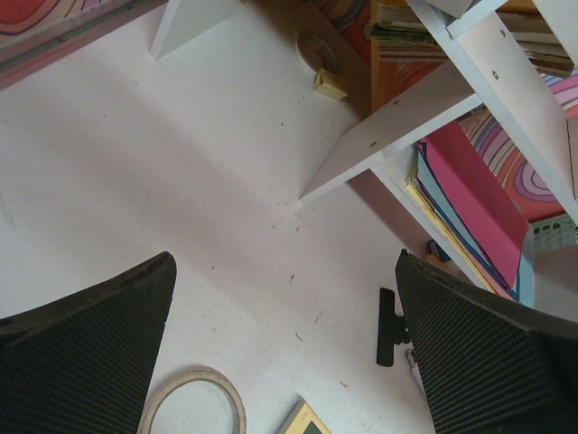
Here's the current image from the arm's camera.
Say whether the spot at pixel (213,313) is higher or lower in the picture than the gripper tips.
Lower
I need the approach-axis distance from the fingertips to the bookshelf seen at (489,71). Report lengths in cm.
18.7cm
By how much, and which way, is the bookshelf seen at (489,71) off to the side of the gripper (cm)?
Right by 16.2cm
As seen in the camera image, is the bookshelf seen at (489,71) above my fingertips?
Yes
